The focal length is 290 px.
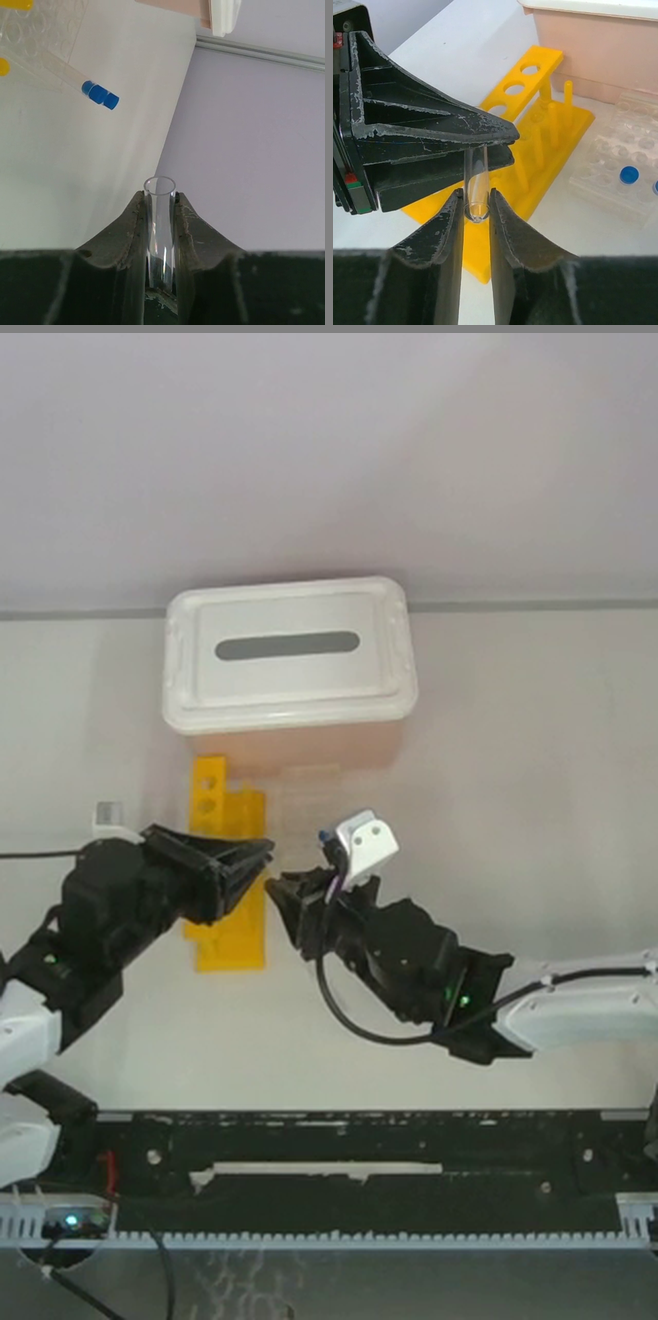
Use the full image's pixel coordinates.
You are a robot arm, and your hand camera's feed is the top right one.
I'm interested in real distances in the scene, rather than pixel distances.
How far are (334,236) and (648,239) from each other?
0.35m

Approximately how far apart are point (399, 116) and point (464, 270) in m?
0.20

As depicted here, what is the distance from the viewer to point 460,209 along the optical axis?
0.381 ft

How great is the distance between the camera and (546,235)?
0.30 m

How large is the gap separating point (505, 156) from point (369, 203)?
0.08m

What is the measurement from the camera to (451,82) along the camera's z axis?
18.66 inches

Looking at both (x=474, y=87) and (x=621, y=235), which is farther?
(x=474, y=87)

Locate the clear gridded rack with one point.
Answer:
(640, 152)

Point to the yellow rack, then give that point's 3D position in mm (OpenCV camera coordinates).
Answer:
(556,135), at (65, -29, 323)

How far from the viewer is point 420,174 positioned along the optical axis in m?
0.15

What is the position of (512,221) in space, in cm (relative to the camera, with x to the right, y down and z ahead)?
(0.6, 2.0, 10.2)

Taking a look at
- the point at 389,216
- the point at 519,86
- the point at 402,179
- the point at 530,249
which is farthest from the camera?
the point at 389,216

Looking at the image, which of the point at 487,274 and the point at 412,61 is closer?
the point at 487,274

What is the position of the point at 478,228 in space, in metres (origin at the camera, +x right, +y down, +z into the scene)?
(-0.019, 0.068, 0.302)

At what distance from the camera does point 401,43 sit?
625 millimetres

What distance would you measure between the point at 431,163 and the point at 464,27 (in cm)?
48.4

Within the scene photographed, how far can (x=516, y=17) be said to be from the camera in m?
0.54

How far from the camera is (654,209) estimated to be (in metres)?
0.29

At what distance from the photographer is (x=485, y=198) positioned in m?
0.14
